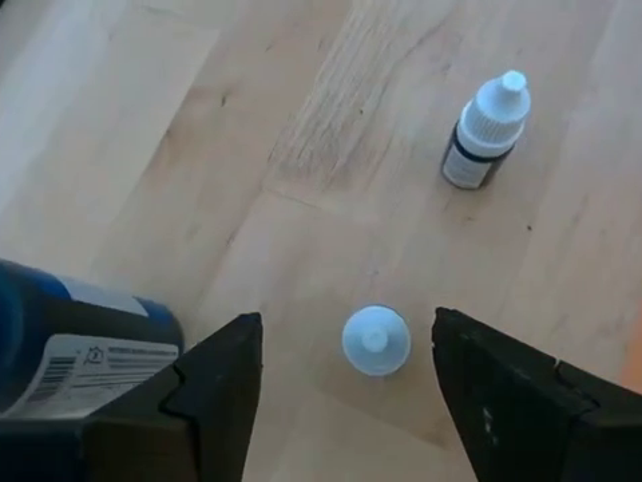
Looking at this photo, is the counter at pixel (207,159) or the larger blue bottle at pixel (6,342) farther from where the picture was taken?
The counter
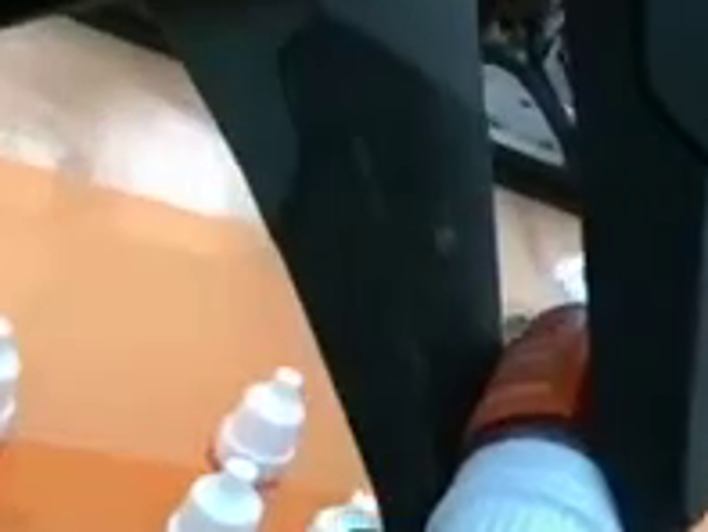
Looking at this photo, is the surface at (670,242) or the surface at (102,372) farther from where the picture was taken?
The surface at (102,372)
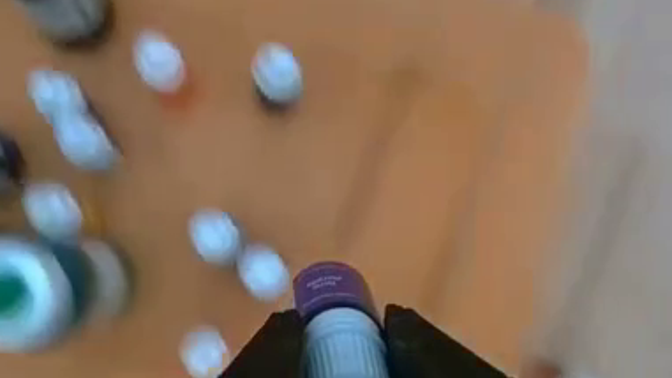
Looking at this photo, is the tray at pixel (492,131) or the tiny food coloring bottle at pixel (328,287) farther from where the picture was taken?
The tray
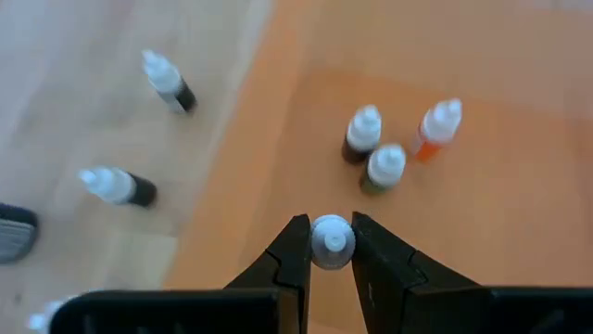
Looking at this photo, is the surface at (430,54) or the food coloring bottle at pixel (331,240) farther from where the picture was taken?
The surface at (430,54)
